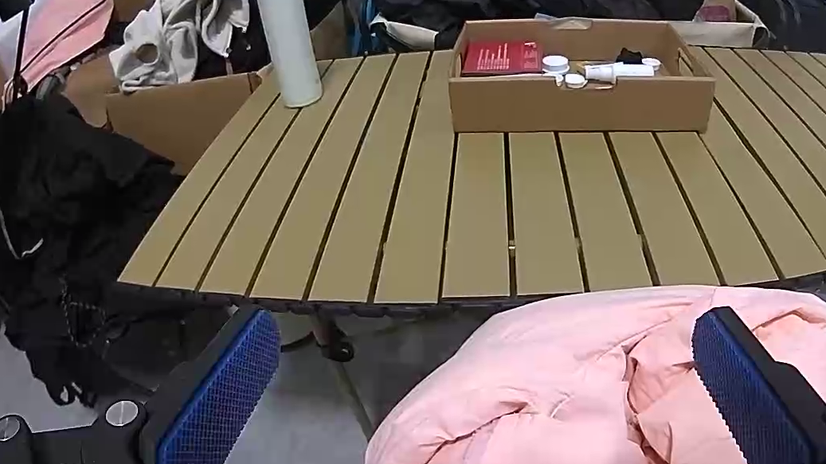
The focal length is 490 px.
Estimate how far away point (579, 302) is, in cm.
31.8
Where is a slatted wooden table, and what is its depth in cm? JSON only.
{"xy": [568, 211], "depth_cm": 44.8}
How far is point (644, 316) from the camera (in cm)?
29.0
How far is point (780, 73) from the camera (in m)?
0.675
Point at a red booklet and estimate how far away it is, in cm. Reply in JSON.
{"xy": [502, 57], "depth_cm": 64.8}
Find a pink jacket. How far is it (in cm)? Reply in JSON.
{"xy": [608, 418], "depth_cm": 23.7}
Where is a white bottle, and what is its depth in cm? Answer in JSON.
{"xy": [285, 28], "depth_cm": 59.9}
